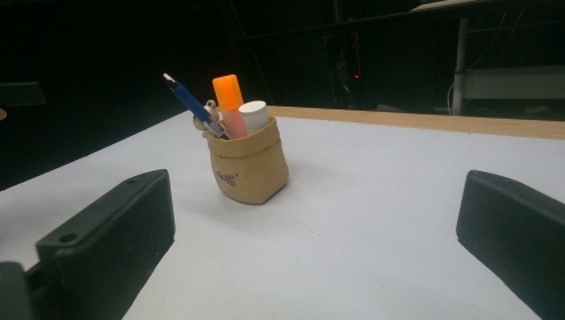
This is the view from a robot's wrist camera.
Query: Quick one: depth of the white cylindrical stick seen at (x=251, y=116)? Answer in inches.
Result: 10.7 inches.
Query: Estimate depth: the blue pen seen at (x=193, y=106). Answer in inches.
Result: Estimated at 10.7 inches.
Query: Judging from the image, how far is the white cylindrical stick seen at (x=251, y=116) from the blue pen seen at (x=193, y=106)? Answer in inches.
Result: It comes to 2.1 inches.
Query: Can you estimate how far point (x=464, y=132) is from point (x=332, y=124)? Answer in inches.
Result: They're about 7.1 inches apart.
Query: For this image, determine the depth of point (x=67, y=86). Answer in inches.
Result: 34.2 inches from the camera.
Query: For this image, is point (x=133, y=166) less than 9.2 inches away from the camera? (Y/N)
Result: N.
